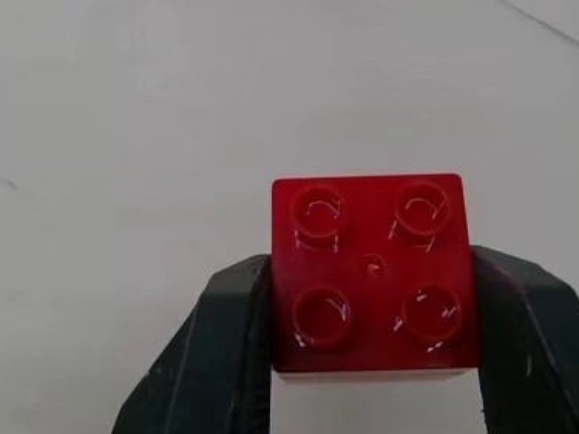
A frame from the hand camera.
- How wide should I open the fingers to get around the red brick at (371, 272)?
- Approximately 30 millimeters
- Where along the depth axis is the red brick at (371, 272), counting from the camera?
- Approximately 90 millimeters
